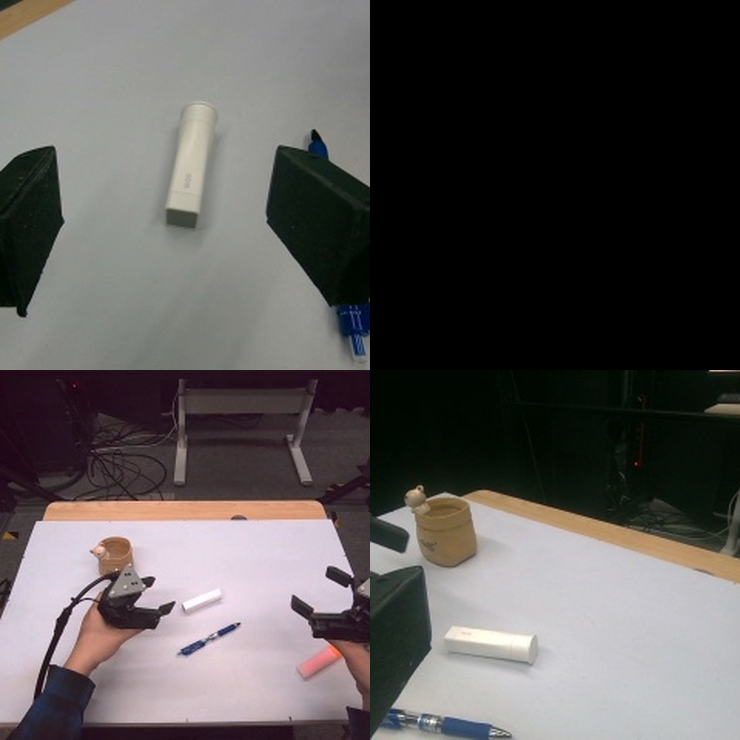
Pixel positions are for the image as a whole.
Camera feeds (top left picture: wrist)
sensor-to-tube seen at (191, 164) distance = 8 inches
